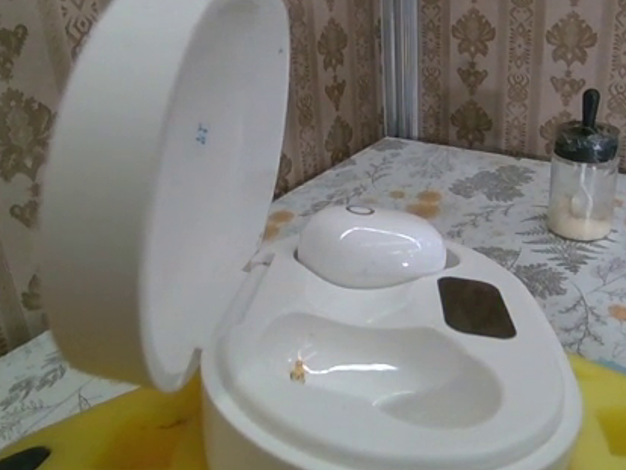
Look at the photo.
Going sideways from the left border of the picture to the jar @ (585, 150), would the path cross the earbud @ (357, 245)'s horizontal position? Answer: Yes
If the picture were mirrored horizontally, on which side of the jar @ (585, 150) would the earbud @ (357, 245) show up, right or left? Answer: Right
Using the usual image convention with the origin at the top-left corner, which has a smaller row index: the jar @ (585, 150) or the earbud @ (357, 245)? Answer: The jar
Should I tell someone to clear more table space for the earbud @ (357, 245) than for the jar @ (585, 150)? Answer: No
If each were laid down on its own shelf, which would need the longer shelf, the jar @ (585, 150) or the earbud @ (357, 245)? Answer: The jar
